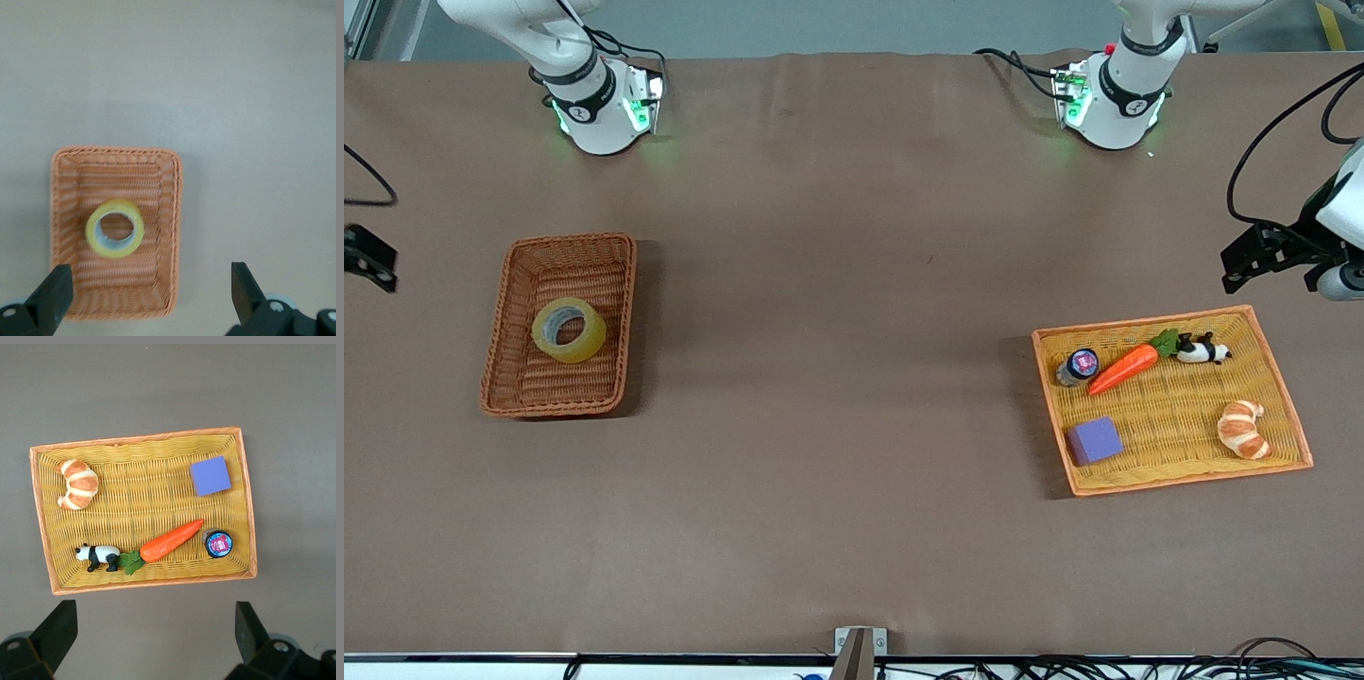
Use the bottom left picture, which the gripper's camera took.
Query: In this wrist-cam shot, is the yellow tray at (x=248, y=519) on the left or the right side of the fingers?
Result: right
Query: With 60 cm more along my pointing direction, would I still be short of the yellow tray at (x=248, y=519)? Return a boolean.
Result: false
